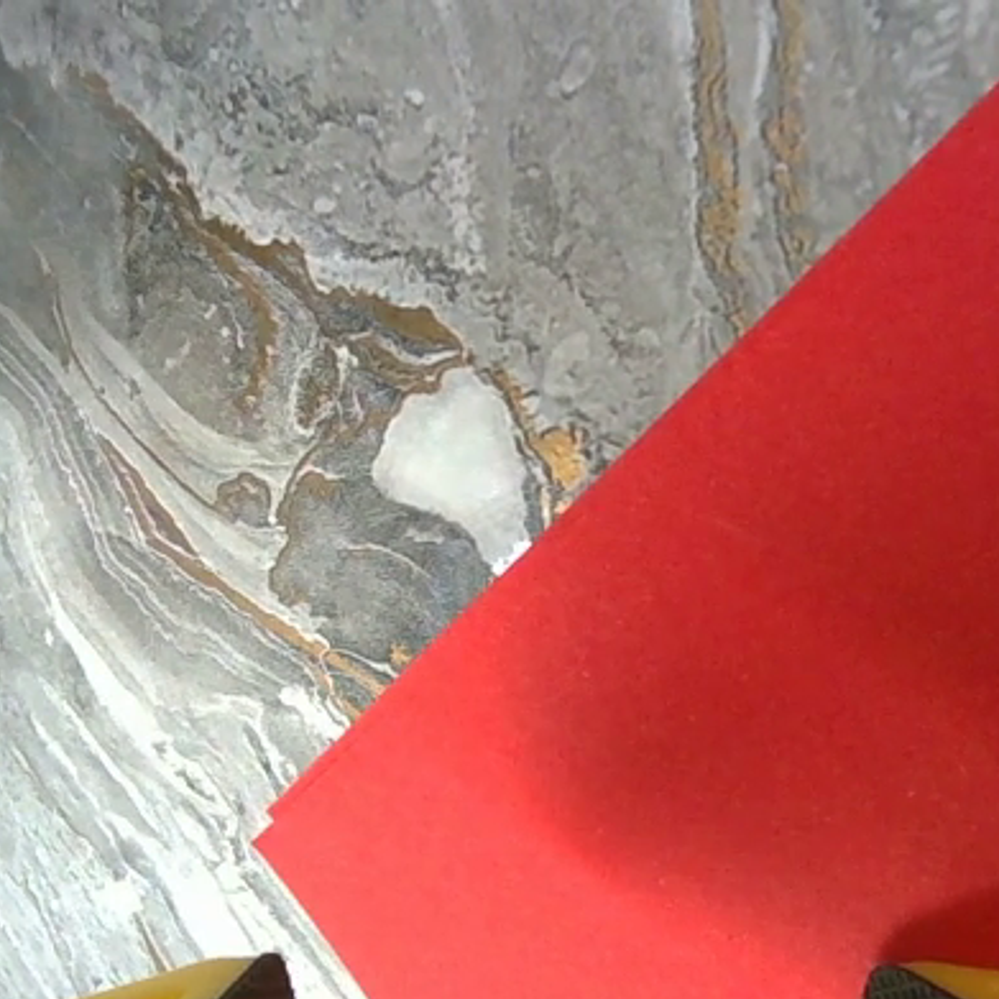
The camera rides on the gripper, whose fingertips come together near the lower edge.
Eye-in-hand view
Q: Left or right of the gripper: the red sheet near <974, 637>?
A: right
